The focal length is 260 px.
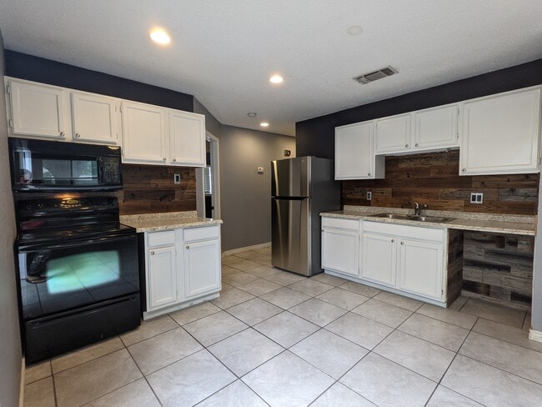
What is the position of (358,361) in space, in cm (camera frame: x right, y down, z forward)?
(64, 115, 193)

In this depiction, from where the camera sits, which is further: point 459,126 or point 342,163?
point 342,163

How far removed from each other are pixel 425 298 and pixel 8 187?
3826mm

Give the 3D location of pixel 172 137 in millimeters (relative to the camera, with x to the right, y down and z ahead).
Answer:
(-1067, -716, 2857)

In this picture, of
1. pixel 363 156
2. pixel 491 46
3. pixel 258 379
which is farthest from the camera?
pixel 363 156

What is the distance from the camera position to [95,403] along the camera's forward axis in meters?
1.56

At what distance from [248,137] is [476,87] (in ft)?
11.5

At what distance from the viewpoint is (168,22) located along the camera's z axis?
1.87 meters

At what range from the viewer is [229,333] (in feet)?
7.60

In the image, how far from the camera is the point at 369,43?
2172 millimetres

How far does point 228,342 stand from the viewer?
2.18 meters

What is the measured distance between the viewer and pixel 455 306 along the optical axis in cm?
280

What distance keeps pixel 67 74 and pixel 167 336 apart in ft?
8.40

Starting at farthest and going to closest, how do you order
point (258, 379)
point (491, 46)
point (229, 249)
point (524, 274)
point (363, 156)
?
point (229, 249)
point (363, 156)
point (524, 274)
point (491, 46)
point (258, 379)

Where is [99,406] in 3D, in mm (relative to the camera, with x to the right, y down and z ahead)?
(-996, 1180, 1537)

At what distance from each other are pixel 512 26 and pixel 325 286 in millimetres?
2974

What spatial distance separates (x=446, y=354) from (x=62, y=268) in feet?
9.68

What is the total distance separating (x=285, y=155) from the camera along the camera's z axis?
19.3ft

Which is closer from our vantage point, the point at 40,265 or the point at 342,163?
the point at 40,265

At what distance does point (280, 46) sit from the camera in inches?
86.6

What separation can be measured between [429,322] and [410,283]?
0.52 metres

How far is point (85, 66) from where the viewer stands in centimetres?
250

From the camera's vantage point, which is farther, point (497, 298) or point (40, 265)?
point (497, 298)
